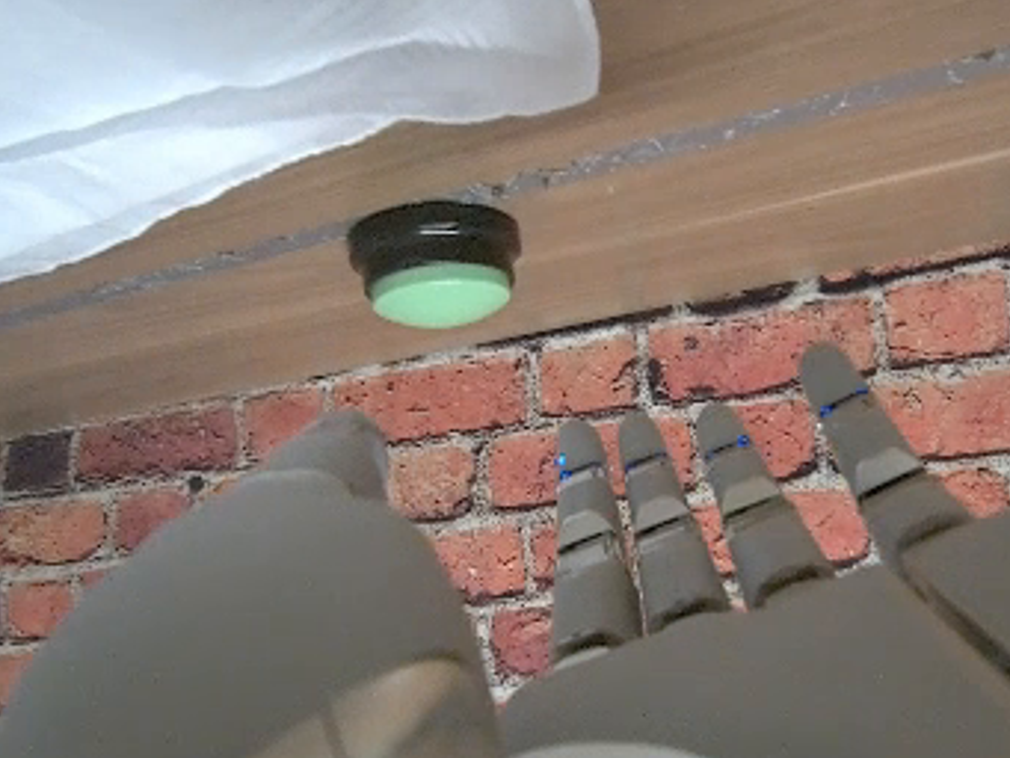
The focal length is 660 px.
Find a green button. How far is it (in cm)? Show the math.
Location: (445, 291)
Endpoints: (371, 294), (507, 294)
Size in pixels = 507 - 371 = 136 px
Physical size ≈ 6.6 cm
Depth = focal length * physical size / size in pixels = 660 * 6.6 / 136 = 32.0 cm
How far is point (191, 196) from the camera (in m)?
0.259
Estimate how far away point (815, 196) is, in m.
0.358
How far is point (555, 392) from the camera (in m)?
0.573
